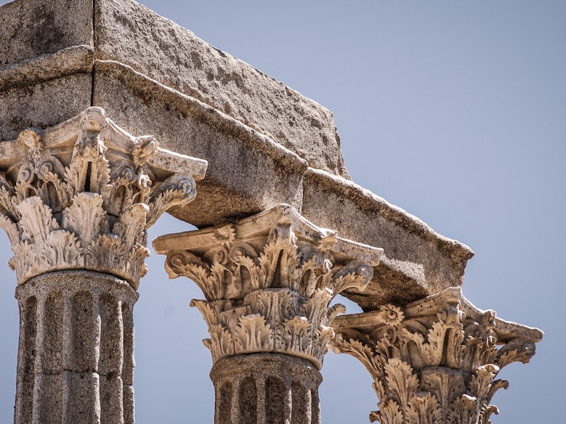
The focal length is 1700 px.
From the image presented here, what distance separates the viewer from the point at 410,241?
22.8 m

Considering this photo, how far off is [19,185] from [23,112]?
883mm

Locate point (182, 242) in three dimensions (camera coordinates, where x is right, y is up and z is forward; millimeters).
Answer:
(-1217, -372, 20486)

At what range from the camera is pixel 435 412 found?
2298 centimetres

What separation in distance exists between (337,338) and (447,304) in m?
1.72

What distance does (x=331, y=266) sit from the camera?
20729mm

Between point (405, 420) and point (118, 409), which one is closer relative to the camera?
point (118, 409)

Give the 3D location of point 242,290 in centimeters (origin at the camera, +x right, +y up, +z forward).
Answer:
(-49, -95, 2043)

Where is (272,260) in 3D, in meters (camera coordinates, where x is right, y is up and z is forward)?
(-0.12, -0.57, 20.08)

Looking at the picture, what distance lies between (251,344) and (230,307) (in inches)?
23.5

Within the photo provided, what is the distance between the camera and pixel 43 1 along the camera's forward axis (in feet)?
61.6

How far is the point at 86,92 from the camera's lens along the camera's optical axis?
18067 mm

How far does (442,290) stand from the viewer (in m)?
23.3

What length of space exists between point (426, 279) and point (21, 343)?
7160 millimetres

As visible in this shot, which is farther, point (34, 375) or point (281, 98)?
point (281, 98)

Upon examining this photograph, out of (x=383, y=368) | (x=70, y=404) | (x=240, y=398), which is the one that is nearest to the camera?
(x=70, y=404)

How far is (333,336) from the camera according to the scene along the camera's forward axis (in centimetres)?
2140

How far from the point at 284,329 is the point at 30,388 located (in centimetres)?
390

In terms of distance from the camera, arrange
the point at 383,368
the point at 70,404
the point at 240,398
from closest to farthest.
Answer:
the point at 70,404 < the point at 240,398 < the point at 383,368

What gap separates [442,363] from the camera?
23157mm

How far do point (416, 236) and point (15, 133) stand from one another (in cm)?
671

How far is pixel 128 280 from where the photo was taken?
58.6ft

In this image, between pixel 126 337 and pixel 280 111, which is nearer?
pixel 126 337
